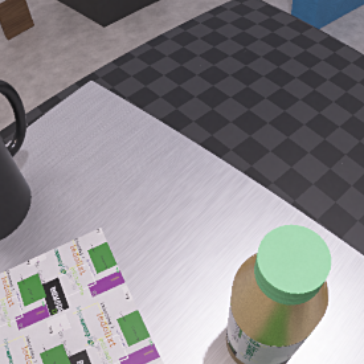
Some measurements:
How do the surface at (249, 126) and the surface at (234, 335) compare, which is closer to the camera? surface at (234, 335)
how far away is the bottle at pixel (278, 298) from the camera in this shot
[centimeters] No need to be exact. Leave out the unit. 16
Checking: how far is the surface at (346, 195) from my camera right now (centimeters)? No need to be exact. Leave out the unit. 32
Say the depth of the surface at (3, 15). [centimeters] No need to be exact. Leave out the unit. 185
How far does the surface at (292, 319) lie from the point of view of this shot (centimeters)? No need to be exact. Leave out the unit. 17
